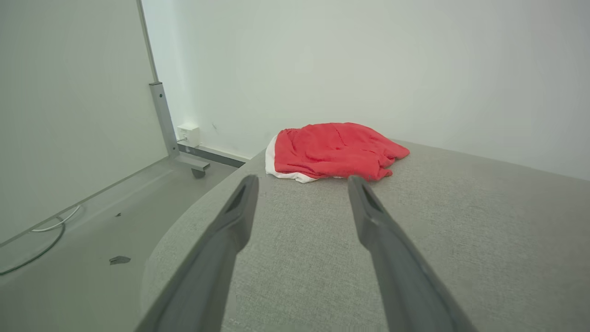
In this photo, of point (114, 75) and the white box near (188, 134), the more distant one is the white box near (188, 134).
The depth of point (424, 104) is 63.8 centimetres.
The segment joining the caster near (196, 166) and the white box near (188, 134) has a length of 18.6 centimetres.
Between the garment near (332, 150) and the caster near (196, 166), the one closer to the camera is the garment.
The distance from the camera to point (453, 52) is 56.2 centimetres.
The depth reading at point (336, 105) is 74.3 centimetres.
